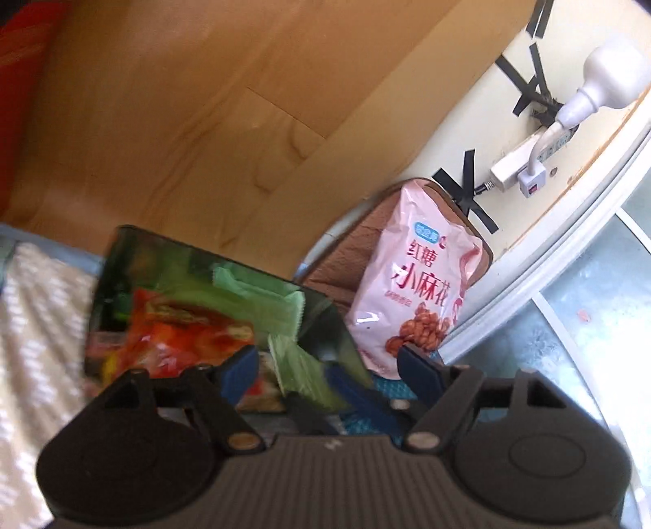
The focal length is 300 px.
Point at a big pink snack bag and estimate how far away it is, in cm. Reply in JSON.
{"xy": [426, 258], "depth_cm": 34.0}
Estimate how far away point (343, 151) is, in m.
0.267
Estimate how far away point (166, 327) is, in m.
0.162
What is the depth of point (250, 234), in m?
0.329
